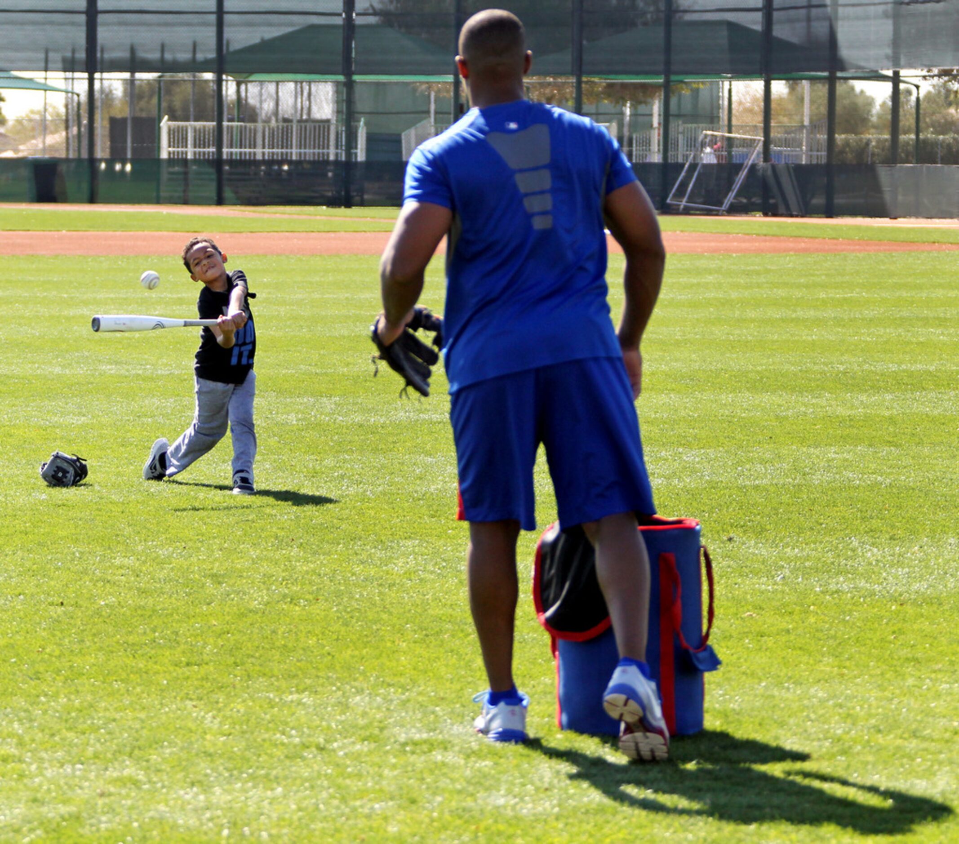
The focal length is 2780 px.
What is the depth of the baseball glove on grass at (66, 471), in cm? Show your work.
Endpoints: (39, 469), (88, 469)
Actual span ≈ 27.3 cm
Apparent span = 88 - 39 = 49 px
Distance from the camera = focal length · actual span / apparent span = 2780 · 27.3 / 49 = 1548.9 cm
